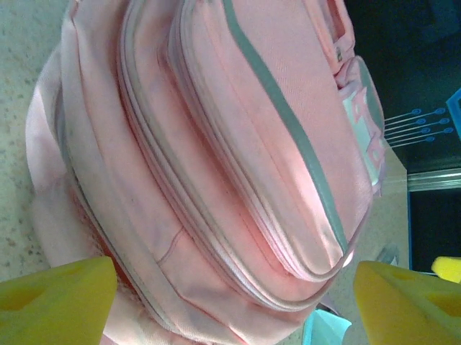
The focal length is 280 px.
Input: Is the bag at 215,144 offset to the right relative to the end effector?
[a] Yes
[b] No
Output: b
Input: Seen from the camera, does the bag at 215,144 appear farther or closer than the teal card at 324,327?
[a] closer
[b] farther
Output: a
Input: Is the gripper located left or right of the teal card at 324,327 in the camera view?
[a] left
[b] right
Output: a
Input: up or down in the image to move the gripper toward the teal card at 324,327?
[a] down
[b] up
Output: a
Input: Should the teal card at 324,327 go down or up in the frame in order to reach the bag at 215,144?
[a] up
[b] down
Output: a
